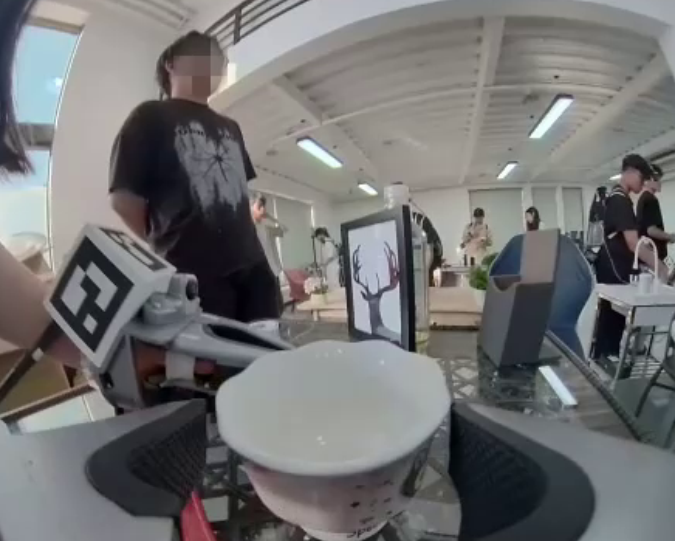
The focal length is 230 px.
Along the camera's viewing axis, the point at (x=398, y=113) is 113 in out.
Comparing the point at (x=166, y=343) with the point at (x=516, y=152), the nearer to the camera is the point at (x=166, y=343).
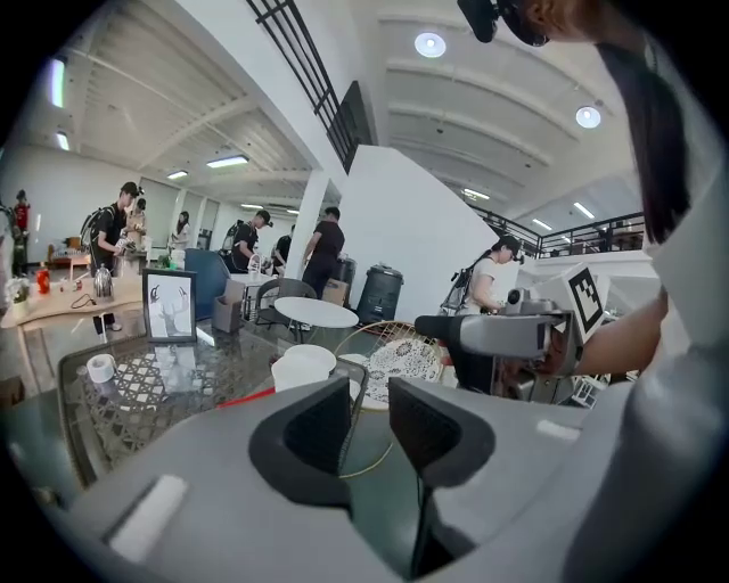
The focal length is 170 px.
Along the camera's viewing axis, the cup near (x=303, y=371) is 12 in out.
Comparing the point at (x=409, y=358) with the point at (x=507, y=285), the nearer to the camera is the point at (x=409, y=358).
